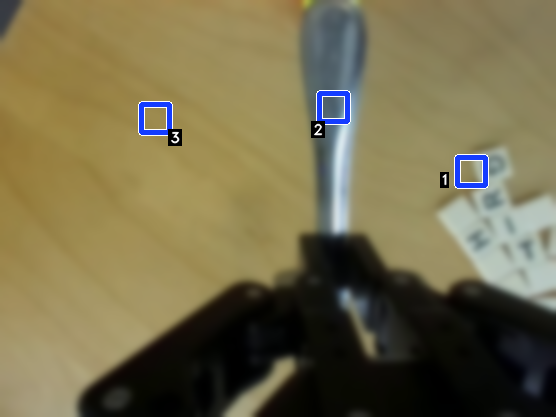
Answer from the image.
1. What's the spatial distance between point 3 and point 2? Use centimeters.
14.5cm
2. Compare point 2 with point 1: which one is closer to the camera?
point 2
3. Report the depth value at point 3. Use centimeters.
26.3cm
